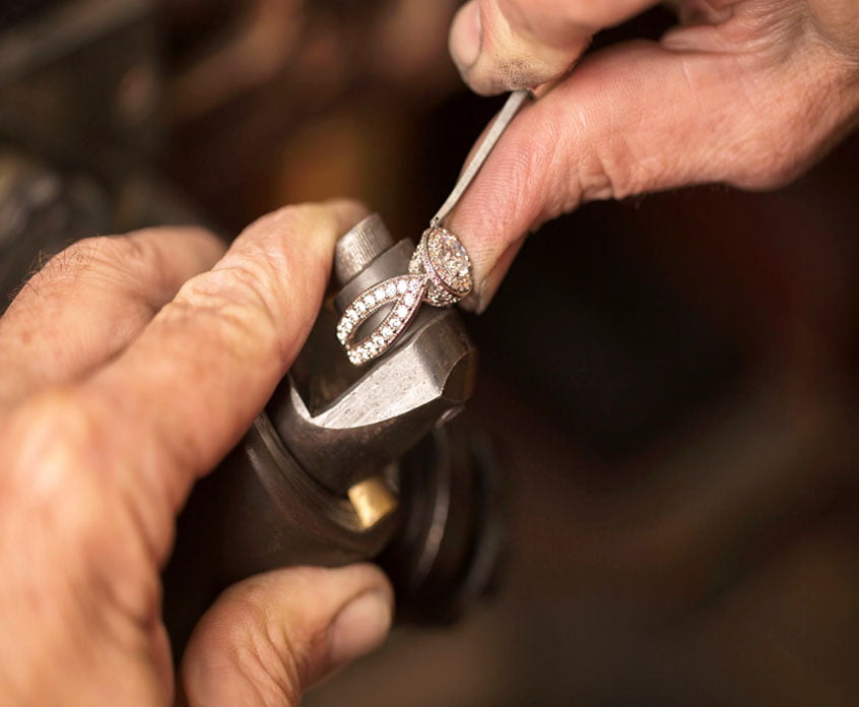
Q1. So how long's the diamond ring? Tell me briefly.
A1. Estimated 2.5 cm.

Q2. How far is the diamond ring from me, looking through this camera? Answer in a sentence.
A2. Its depth is about 21.4 cm.

